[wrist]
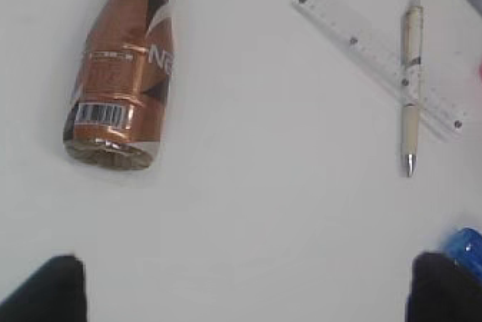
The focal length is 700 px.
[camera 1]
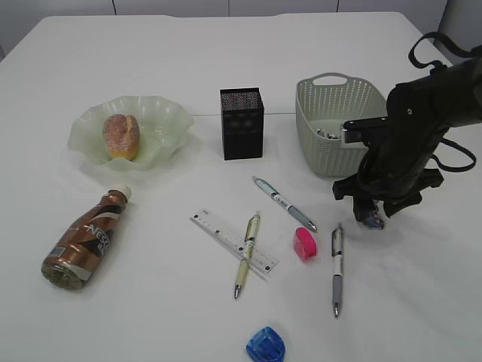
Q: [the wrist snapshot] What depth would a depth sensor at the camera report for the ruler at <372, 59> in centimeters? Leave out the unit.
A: 52.9
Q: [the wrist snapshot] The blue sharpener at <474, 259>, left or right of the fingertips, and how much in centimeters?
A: right: 16.1
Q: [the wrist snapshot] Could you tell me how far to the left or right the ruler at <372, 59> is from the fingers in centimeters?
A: right: 9.8
